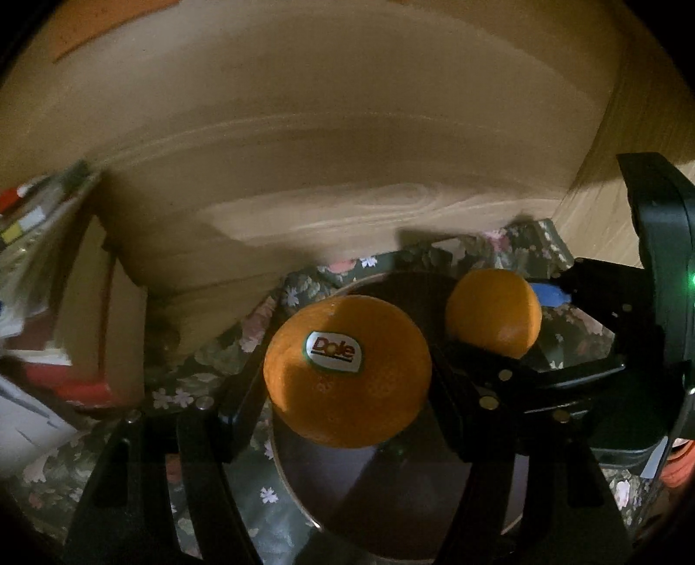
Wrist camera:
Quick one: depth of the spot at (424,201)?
Approximately 20.3 cm.
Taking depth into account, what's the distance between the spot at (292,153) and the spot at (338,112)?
Somewhere around 3.6 cm.
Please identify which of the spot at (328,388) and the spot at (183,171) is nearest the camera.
The spot at (328,388) is nearer the lens.
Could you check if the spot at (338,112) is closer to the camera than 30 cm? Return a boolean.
True
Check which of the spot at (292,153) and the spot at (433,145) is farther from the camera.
The spot at (433,145), I'd say.
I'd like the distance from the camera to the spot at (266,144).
Looks like 12.9 cm.
